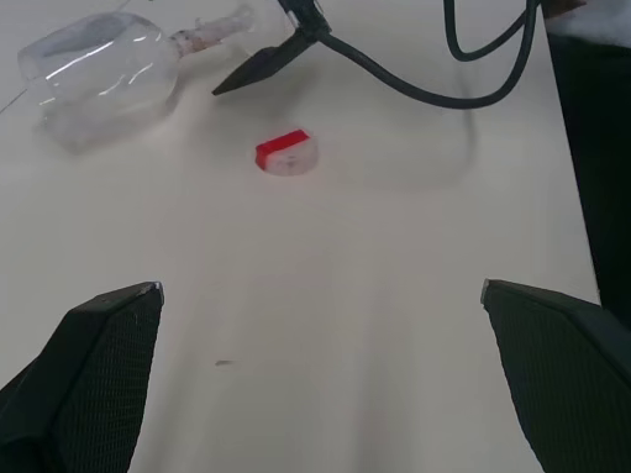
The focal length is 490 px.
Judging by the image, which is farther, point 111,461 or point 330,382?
point 330,382

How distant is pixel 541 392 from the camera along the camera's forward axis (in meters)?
0.081

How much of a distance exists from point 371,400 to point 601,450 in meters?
0.134

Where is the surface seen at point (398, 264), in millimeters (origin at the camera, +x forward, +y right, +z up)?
(244, 41, -14)

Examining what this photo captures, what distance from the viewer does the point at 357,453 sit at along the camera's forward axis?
0.592 feet

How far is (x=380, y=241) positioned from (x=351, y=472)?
0.384 feet

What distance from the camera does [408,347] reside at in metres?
0.212

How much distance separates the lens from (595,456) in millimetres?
68

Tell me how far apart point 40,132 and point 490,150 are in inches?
11.33

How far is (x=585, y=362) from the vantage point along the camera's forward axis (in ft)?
0.233

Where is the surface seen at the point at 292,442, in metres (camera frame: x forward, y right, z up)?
(0.182, -0.009, -0.079)

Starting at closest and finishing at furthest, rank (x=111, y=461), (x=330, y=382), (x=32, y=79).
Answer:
(x=111, y=461) → (x=330, y=382) → (x=32, y=79)

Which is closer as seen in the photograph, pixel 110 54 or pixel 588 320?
pixel 588 320

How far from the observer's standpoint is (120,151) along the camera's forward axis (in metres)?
0.297

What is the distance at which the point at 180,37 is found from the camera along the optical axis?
32.4 cm

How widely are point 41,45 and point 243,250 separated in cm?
18.0

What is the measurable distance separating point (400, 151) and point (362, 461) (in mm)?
187

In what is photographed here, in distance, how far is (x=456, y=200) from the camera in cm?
27.7

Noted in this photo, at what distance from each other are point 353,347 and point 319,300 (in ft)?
0.095

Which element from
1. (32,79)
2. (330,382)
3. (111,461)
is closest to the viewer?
(111,461)

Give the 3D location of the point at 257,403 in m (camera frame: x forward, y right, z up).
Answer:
(0.192, -0.023, -0.067)

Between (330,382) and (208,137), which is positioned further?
(208,137)

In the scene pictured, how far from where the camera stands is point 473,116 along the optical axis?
1.070ft
